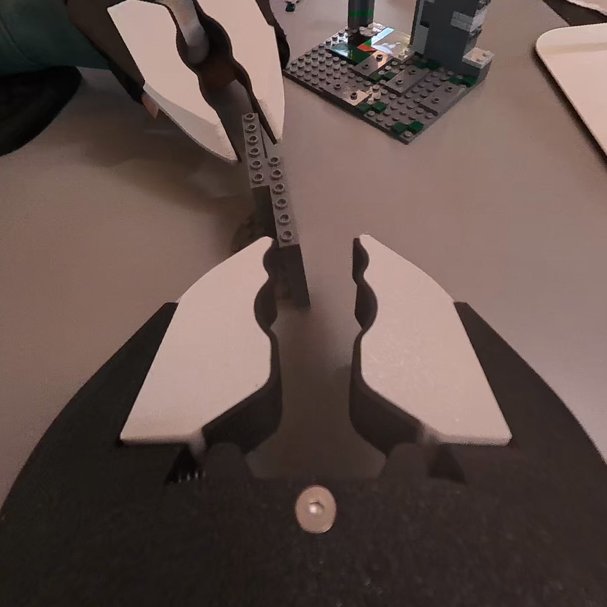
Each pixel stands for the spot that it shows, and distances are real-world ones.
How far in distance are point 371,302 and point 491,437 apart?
0.042m

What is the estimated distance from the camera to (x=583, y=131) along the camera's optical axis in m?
0.213

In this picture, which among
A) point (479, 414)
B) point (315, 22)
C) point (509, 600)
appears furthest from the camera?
point (315, 22)

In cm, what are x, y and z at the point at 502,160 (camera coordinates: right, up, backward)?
(12.8, 9.3, -21.0)

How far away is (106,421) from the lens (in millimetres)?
69

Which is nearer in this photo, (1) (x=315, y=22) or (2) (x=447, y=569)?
(2) (x=447, y=569)

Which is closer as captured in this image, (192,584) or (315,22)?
(192,584)

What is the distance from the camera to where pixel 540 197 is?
0.647 ft

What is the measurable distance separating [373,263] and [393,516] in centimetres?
7.1

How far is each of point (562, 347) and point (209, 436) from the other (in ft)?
0.556

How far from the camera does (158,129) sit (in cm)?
25.3

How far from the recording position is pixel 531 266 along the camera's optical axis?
0.181 m

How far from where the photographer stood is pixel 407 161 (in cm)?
21.8

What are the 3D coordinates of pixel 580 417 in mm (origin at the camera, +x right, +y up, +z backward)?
(119, -47, -153)

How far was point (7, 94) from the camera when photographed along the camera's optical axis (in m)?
0.256

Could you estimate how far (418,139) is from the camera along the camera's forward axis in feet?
0.736

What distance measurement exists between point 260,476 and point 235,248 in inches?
4.58

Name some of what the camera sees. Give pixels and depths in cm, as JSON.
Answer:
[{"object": "grey baseplate", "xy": [386, 99], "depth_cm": 23.8}, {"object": "assembly", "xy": [280, 203], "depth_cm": 13.9}]
